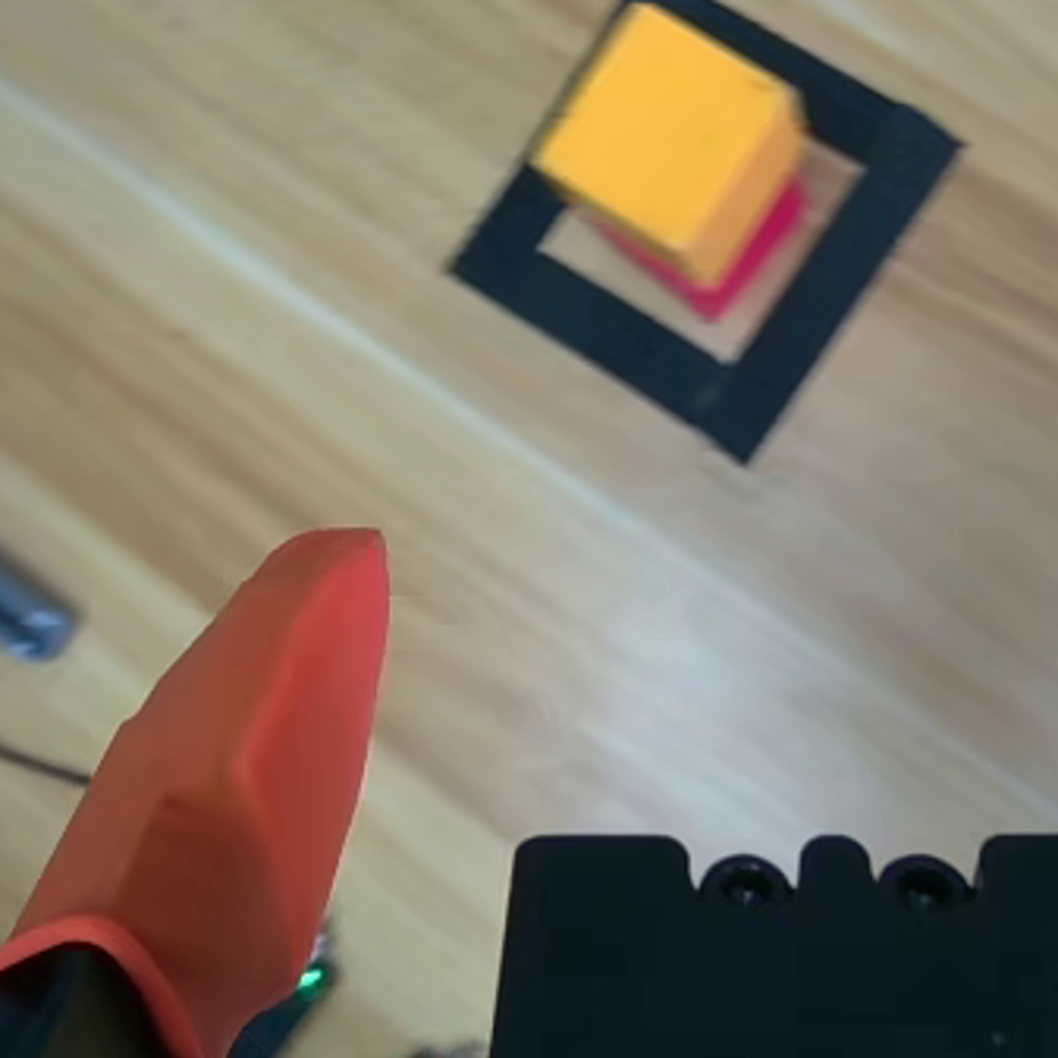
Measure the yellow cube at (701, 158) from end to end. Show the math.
True span ≈ 4.9 cm
Opposite edges: (583, 79), (771, 205)
Span in the image = √((771 - 583)² + (205 - 79)²) = 226 px
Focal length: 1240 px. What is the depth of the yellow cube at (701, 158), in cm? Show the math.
Distance = focal length × true span / span in the image = 1240 × 4.9 / 226 = 26.9 cm
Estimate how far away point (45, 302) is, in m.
0.364
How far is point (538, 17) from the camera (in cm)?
34.2
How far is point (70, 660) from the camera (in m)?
0.356
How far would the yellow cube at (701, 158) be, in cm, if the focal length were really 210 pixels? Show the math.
Distance = focal length × true span / span in the image = 210 × 4.9 / 226 = 4.6 cm
